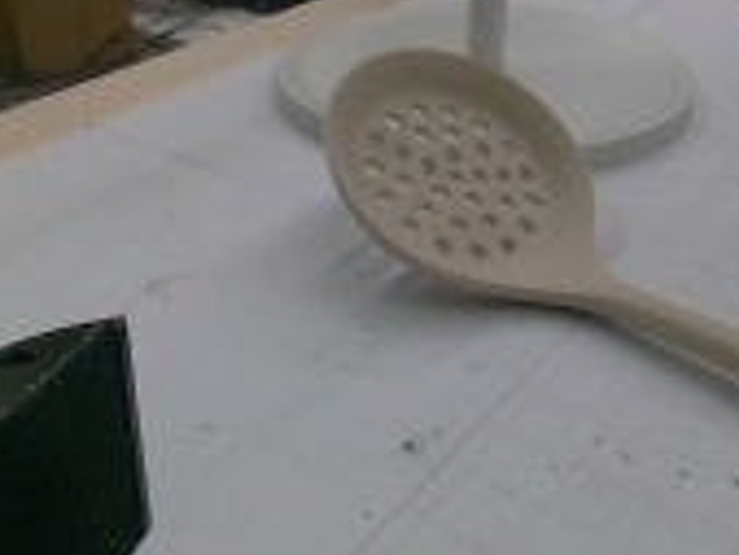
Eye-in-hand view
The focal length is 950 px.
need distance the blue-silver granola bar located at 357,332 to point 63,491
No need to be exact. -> I can't find the blue-silver granola bar in this picture.
